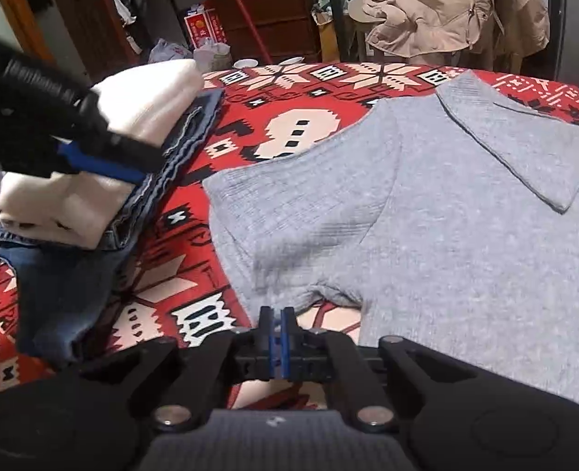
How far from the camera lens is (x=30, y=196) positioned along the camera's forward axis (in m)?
0.204

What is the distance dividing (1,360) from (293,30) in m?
1.633

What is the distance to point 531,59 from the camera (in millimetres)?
1093

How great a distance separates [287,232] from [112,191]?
130mm

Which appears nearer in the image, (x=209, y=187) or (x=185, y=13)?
(x=209, y=187)

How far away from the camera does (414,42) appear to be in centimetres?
69.9

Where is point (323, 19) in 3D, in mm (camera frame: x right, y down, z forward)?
(160, -963, 1328)

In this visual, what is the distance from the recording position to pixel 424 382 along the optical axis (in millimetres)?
65

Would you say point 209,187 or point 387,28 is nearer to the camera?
point 209,187

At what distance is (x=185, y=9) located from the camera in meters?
1.769

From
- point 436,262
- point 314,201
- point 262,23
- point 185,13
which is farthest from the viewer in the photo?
point 185,13

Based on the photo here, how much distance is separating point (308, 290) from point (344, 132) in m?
0.156

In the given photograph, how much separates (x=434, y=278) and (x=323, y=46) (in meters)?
1.555

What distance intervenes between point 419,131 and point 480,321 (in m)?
0.173

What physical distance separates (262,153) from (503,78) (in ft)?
1.013

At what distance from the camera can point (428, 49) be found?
687 mm

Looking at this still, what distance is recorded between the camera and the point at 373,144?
0.870ft

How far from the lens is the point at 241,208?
24.3cm

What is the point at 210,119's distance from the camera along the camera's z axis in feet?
1.108

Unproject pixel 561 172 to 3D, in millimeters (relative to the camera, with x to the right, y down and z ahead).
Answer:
(216, -48, 207)

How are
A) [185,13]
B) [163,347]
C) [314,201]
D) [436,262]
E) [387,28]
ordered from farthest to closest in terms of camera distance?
[185,13] → [387,28] → [314,201] → [436,262] → [163,347]

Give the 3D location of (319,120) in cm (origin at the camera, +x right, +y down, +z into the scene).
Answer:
(2.9, -10.9, 31.6)

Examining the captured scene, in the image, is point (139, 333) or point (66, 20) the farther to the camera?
point (66, 20)
